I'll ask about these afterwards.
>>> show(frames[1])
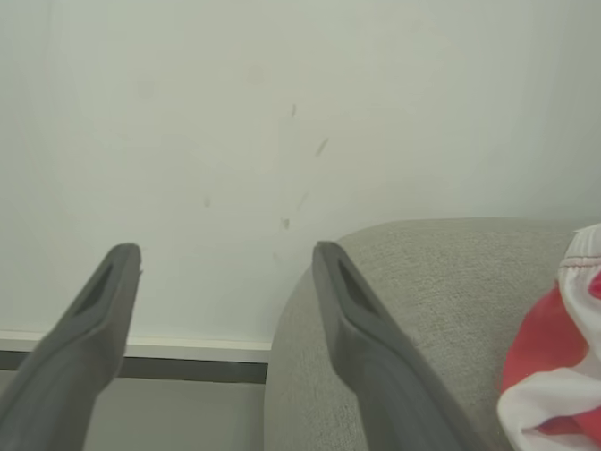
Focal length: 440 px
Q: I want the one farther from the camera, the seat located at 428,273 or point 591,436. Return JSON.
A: {"answer": "seat located at 428,273"}
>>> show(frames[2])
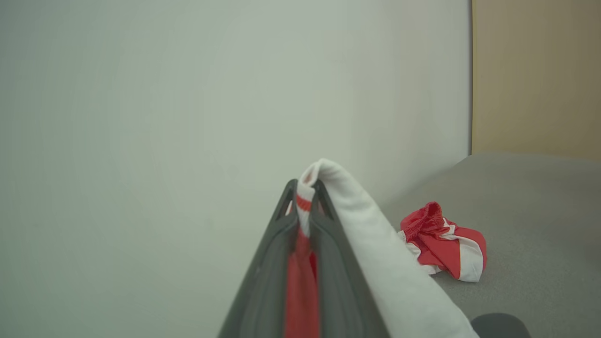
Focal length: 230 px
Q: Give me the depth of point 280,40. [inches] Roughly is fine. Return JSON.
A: {"answer_in": 22}
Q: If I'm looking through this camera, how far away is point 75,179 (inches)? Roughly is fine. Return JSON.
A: {"answer_in": 15}
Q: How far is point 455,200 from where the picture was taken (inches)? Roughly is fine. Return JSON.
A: {"answer_in": 27}
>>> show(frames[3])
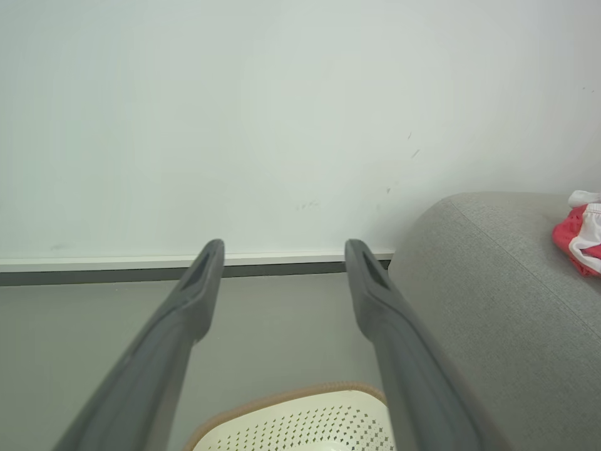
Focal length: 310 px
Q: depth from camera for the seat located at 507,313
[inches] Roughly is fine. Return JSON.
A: {"answer_in": 17}
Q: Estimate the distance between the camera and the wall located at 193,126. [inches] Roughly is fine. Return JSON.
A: {"answer_in": 19}
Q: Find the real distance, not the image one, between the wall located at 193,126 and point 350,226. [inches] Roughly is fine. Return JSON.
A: {"answer_in": 16}
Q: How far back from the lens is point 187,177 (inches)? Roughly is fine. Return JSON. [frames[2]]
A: {"answer_in": 20}
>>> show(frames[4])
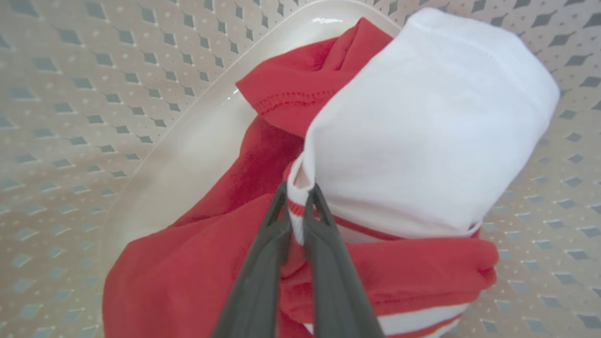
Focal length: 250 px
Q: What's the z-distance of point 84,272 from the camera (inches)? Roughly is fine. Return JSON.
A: {"answer_in": 5}
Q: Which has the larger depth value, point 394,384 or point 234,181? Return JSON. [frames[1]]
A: {"answer": "point 234,181"}
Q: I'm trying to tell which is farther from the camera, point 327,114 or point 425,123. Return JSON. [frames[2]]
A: {"answer": "point 425,123"}
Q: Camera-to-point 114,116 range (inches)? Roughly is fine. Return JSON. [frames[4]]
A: {"answer_in": 5}
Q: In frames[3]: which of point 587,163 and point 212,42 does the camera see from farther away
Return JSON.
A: {"answer": "point 587,163"}
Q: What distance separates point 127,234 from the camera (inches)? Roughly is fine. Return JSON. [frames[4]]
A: {"answer_in": 6}
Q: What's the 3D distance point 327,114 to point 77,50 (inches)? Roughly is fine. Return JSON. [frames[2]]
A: {"answer_in": 23}
